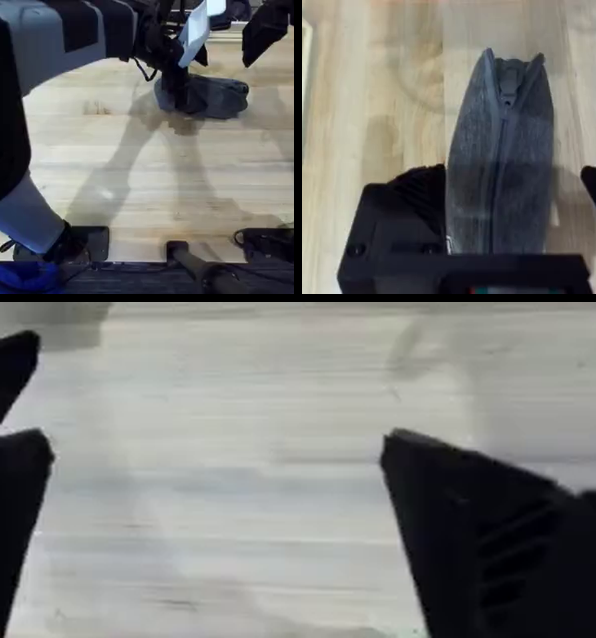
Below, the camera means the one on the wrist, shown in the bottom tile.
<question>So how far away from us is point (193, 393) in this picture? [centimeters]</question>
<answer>40.6 cm</answer>
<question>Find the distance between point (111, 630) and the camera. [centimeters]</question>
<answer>51.3 cm</answer>
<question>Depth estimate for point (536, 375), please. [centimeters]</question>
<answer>38.7 cm</answer>
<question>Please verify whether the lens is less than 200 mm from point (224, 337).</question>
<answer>no</answer>
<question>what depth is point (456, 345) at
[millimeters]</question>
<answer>381 mm</answer>
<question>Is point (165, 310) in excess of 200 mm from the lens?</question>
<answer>yes</answer>
